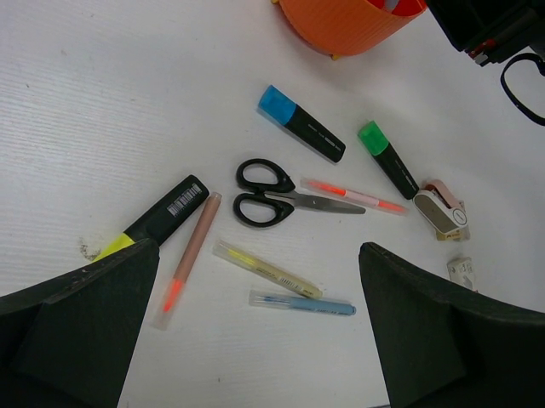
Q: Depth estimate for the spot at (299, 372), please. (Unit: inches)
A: 12.5 inches
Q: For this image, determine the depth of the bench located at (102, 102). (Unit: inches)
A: 10.4 inches
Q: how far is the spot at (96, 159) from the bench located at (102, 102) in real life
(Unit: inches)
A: 1.9 inches
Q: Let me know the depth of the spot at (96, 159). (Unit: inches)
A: 10.1 inches
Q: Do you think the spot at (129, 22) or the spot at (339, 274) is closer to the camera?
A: the spot at (129, 22)
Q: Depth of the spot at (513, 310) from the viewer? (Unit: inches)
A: 2.9 inches
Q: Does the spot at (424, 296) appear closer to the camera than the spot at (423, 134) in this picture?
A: yes
